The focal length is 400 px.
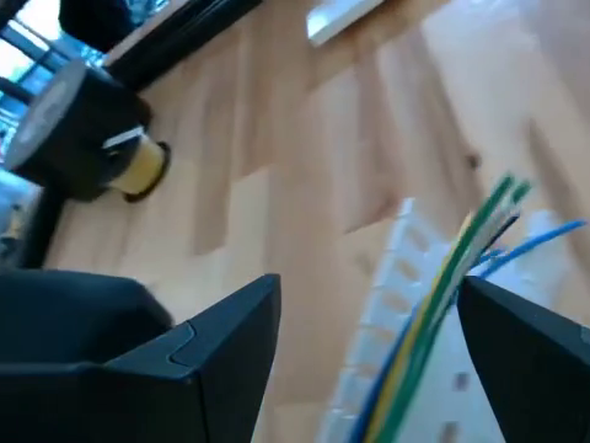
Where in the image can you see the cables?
(425, 321)

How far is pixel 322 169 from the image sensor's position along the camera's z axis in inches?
10.37

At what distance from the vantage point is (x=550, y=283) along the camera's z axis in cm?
15.1

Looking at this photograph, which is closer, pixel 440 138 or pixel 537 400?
pixel 537 400

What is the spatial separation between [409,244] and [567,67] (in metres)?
0.118

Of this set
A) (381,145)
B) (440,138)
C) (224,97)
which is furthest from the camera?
(224,97)

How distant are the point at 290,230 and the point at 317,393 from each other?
10.1 centimetres

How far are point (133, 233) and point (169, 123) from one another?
0.130 metres

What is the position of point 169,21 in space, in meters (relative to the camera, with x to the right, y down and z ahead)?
(-0.148, -0.237, 0.489)

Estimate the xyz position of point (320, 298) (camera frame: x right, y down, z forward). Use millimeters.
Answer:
(14, 42, 220)

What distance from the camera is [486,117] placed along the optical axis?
202 mm

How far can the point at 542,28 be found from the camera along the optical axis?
0.203 metres

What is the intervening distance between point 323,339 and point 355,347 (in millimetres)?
20

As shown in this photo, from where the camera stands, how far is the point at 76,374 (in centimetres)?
3.6

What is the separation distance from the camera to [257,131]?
33.1 cm

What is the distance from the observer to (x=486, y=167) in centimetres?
19.0

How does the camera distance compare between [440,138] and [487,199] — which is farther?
[440,138]

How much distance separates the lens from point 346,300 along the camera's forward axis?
0.208m
